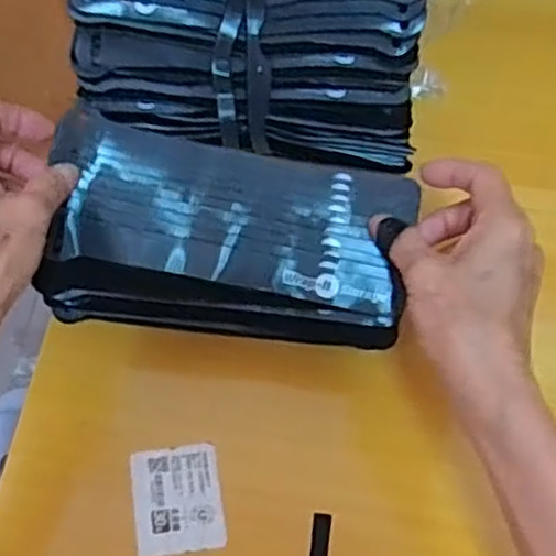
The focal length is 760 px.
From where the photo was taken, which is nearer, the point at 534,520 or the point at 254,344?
the point at 534,520

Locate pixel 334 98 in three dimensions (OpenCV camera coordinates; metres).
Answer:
(0.033, -0.108, 0.471)

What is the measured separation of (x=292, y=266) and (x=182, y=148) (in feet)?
0.294

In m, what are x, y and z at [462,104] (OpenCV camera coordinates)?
(0.132, -0.125, 0.569)

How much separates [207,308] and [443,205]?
141mm

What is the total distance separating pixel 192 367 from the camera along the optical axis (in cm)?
46.4

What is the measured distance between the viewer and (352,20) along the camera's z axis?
0.444 metres

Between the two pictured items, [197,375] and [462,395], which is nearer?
[462,395]

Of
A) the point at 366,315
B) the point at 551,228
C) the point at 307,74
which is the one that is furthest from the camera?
the point at 551,228

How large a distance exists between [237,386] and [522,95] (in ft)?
0.981

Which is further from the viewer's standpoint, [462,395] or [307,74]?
[307,74]

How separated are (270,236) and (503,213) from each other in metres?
0.122

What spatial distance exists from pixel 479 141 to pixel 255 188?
0.209 meters

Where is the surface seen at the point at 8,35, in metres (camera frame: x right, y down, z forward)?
(-0.282, -0.252, 0.789)

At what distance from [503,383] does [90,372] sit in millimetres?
237

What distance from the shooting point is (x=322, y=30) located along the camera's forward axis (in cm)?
44.6

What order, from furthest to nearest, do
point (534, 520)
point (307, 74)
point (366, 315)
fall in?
point (307, 74) → point (366, 315) → point (534, 520)

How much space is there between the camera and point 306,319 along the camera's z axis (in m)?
0.424

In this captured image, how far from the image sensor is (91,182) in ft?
1.313

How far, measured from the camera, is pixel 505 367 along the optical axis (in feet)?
1.115

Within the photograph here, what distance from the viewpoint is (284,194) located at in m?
0.427

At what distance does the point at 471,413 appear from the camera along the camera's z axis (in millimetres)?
335

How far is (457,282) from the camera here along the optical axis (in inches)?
14.04
